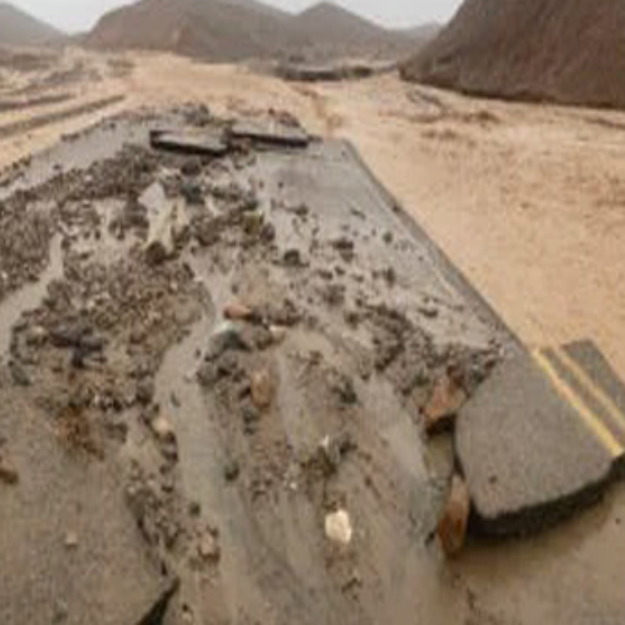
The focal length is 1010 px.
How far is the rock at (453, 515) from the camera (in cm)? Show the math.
Endpoints: (463, 479), (445, 555)
True size ≈ 33.8 cm
Size in pixels = √((463 − 445)² + (555 − 479)²) = 78 px
Depth = focal length × true size / size in pixels = 1010 × 33.8 / 78 = 437.7 cm
